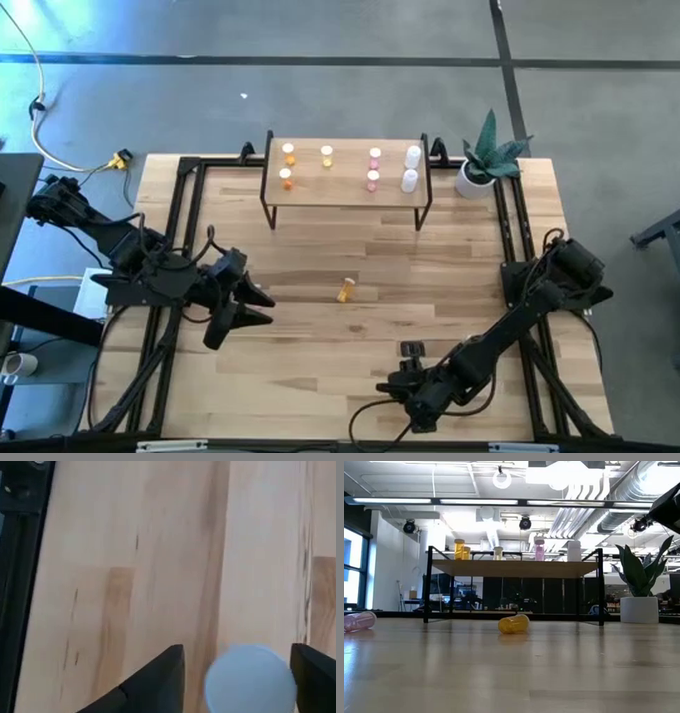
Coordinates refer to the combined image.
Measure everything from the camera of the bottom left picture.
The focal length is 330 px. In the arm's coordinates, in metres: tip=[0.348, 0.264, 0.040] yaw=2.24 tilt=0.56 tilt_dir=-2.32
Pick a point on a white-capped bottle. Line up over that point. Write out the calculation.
White-capped bottle: pixel (250, 690)
Where the gripper would land: (244, 656)
Offset right in the image ≈ 0.002 m
Offset up in the image ≈ -0.010 m
Image right, in the arm's axes = (cos(yaw), sin(yaw)) = (cos(2.24), sin(2.24)) = (-0.620, 0.784)
Image up, in the arm's axes = (-sin(yaw), cos(yaw)) = (-0.784, -0.620)
Move = offset right · image right + offset up · image up = 0.002 · (-0.620, 0.784) + (-0.010) · (-0.784, -0.620) = (0.007, 0.008) m
Target = tip + move = (0.348, 0.264) + (0.007, 0.008) = (0.355, 0.272) m
Distance to move = √(0.007² + 0.008²) = 0.011 m
Lined up to begin with (within 0.02 m)? 0.011 < 0.02, so yes
